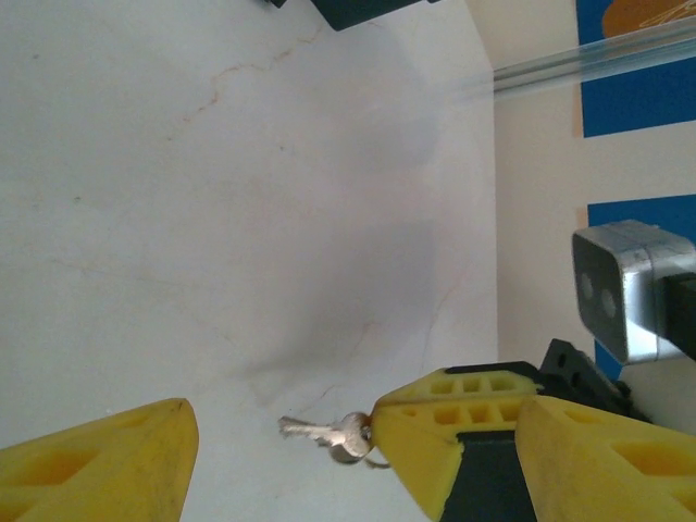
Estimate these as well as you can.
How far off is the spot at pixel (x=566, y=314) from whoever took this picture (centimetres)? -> 64.8 cm
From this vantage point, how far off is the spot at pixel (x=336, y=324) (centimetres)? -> 24.5 cm
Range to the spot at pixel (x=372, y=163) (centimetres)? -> 29.6 cm
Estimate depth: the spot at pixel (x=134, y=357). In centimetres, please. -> 13.8 cm
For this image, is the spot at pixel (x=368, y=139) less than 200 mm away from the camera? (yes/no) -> no
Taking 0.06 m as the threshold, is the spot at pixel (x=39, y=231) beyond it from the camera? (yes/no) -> yes
